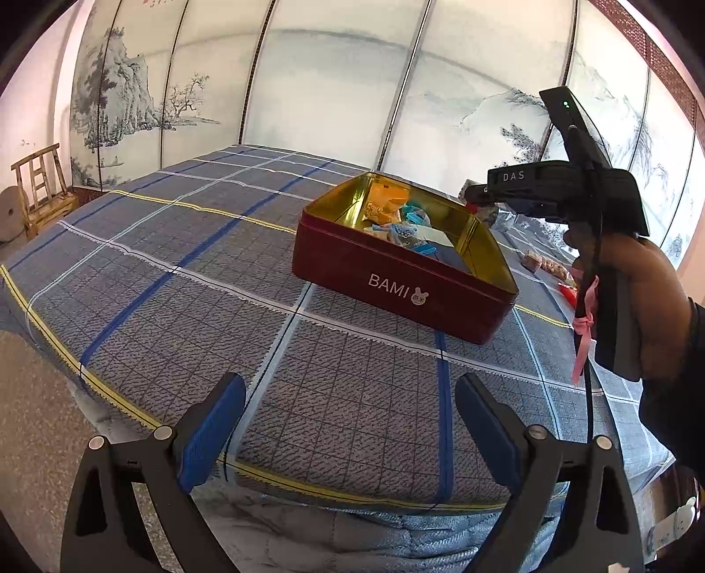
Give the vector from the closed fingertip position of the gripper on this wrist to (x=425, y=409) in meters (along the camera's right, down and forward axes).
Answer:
(0.043, 0.028, 0.011)

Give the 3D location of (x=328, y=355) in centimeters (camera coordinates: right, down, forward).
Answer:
(-1.3, 3.3, 15.7)

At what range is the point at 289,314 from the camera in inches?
6.92

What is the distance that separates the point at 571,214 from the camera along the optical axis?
13.1 centimetres

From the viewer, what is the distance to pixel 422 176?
0.788m

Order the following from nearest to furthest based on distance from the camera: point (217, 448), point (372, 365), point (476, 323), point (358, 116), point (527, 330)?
point (217, 448) < point (372, 365) < point (476, 323) < point (527, 330) < point (358, 116)

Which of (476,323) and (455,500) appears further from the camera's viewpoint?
(476,323)

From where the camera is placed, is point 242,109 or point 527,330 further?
point 242,109

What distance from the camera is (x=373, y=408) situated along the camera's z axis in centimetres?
13.5

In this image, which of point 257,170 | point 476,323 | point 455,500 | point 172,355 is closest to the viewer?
point 455,500

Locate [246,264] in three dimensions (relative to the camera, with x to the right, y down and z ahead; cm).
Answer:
(-8.4, -2.8, 20.6)

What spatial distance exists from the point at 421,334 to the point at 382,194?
0.683 feet

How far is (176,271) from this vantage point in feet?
0.582

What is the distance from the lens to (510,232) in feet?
1.818

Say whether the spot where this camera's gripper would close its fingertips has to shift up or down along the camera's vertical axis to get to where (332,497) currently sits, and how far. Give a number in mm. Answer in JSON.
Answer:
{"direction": "down", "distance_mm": 57}

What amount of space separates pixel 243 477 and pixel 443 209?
1.294ft

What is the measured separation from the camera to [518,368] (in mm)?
188

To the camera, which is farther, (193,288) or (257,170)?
(257,170)

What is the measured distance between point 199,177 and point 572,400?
1.815ft

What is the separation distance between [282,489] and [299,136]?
919mm

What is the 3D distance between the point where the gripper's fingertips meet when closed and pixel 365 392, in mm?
22

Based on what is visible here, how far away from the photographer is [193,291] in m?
0.167

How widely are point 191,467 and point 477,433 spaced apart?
0.094m

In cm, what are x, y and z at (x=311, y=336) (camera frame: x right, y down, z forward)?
(-2.4, 2.3, 16.6)

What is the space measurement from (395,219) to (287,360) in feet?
0.759

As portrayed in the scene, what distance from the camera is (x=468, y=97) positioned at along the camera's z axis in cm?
60.1

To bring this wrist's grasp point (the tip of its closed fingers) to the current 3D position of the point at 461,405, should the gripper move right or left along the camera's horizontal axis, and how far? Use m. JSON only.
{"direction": "right", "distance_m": 0.045}
